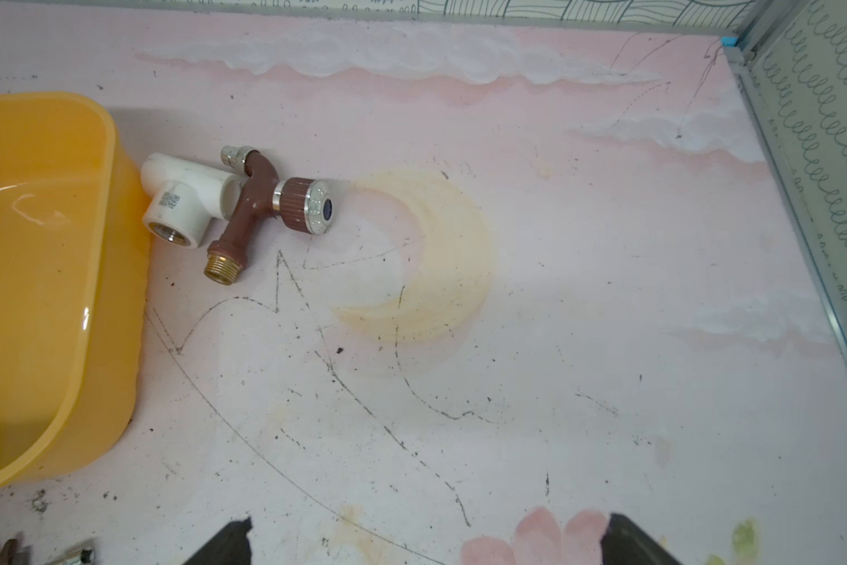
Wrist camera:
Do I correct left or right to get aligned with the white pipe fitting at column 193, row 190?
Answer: Left
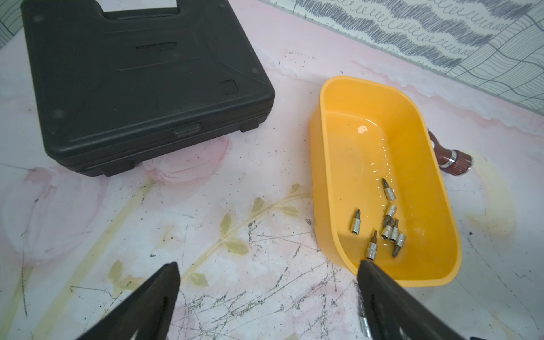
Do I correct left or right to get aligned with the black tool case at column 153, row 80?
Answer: Left
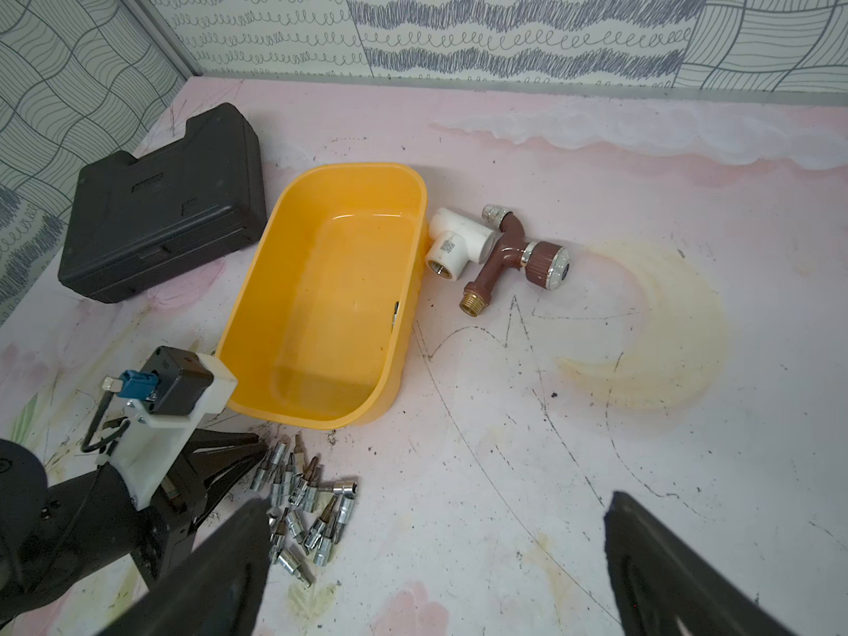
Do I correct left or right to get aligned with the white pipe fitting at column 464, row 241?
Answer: Right
